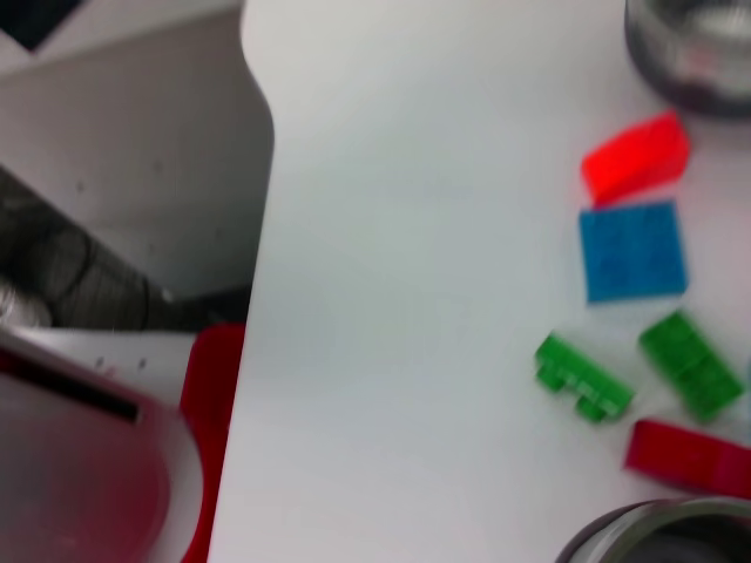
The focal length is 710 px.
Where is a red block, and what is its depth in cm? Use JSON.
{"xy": [648, 155], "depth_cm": 24.0}
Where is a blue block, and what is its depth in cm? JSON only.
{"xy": [629, 243], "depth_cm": 23.7}
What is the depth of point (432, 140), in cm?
27.7
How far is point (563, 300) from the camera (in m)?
0.244
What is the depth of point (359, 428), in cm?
24.6
